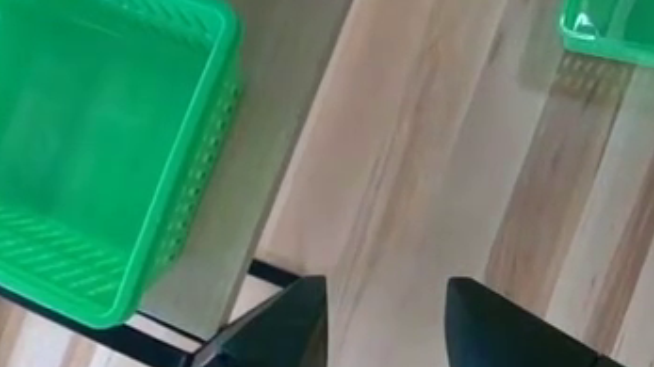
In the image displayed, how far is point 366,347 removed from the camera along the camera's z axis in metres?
0.39

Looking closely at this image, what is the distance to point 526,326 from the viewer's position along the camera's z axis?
0.08 meters

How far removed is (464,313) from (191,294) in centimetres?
18.5

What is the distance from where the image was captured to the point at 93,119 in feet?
0.88

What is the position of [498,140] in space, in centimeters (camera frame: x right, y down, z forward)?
(11.0, -2.7, 38.7)

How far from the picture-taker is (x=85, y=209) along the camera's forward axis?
0.26m

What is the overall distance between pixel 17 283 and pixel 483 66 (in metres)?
0.30

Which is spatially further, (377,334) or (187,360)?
(377,334)

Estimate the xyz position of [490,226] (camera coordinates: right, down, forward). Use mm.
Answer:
(104, 28, 383)

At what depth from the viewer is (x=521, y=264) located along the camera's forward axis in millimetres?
378

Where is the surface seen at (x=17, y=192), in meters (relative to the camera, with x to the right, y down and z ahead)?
(-0.134, 0.004, 0.268)

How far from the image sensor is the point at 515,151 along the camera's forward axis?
15.15 inches

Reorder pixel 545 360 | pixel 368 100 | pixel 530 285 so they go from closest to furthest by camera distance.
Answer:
pixel 545 360, pixel 530 285, pixel 368 100

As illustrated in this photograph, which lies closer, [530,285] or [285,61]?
[285,61]

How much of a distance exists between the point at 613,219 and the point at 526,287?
68 mm

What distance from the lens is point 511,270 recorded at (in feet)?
1.24

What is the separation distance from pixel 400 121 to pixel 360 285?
110mm

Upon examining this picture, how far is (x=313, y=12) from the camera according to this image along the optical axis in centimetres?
26.1

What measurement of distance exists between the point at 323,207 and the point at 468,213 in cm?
9.4

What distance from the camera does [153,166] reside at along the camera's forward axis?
0.26 m

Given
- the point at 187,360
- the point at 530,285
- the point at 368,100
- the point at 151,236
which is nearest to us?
the point at 151,236

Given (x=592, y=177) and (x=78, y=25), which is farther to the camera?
(x=592, y=177)

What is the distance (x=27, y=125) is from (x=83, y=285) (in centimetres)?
9.7
